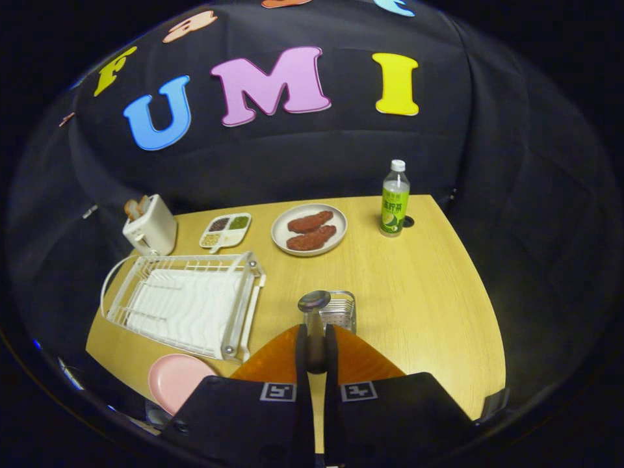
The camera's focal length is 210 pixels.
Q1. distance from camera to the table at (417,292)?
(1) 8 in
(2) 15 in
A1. (2) 15 in

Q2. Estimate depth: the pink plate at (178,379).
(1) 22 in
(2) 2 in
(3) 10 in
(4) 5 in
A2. (3) 10 in

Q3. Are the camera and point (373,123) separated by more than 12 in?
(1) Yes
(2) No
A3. (1) Yes

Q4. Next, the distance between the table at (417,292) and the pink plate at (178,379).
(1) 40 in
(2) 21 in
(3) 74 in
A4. (2) 21 in

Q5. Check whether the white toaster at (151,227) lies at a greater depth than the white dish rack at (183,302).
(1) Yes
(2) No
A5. (1) Yes

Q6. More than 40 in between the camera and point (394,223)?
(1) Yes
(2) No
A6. (2) No

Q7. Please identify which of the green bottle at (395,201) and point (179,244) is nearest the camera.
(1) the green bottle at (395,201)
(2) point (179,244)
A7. (1) the green bottle at (395,201)

